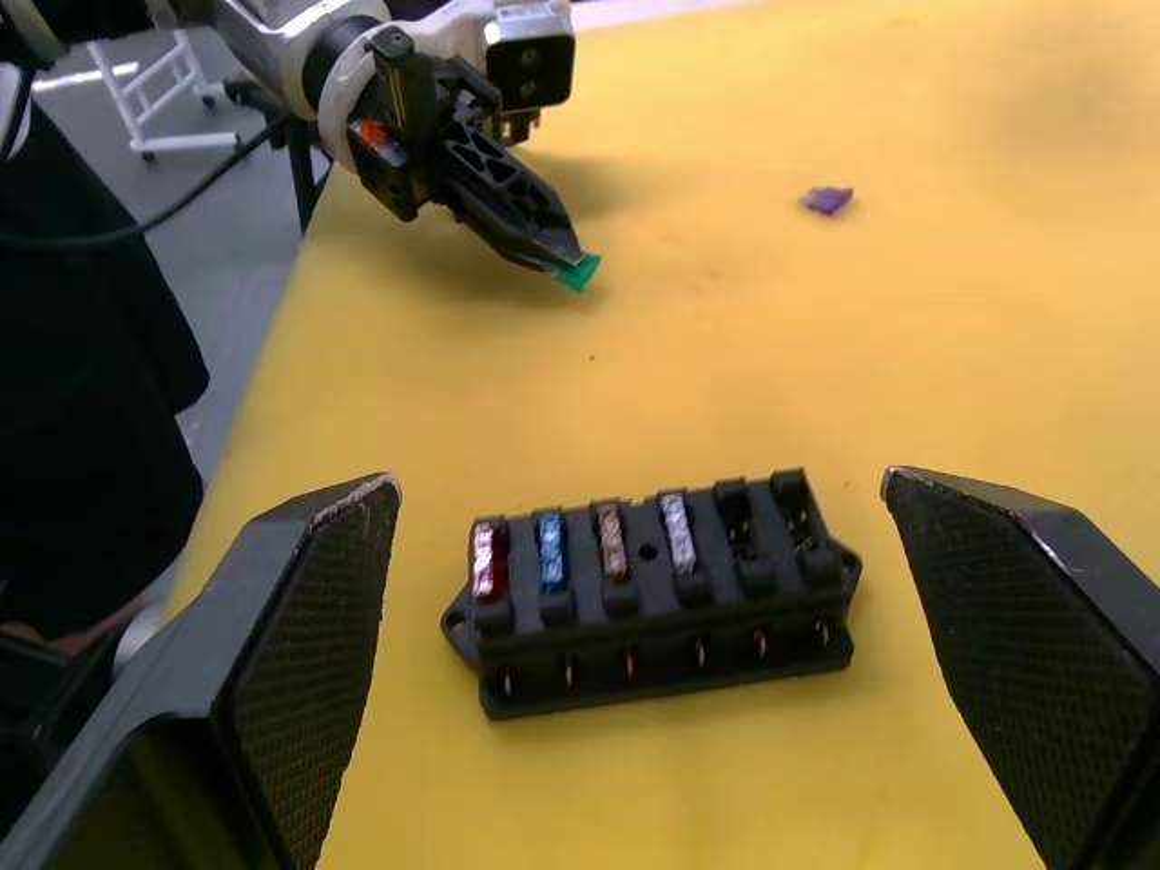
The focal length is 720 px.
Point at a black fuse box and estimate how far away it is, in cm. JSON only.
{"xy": [751, 611], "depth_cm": 16.5}
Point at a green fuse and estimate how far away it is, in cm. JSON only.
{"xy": [573, 276], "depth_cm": 27.6}
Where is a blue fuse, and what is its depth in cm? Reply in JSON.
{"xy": [550, 526], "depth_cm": 17.8}
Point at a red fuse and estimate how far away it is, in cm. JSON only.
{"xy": [490, 557], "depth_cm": 17.4}
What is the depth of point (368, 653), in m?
0.089
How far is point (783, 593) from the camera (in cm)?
16.3
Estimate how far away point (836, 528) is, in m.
0.205
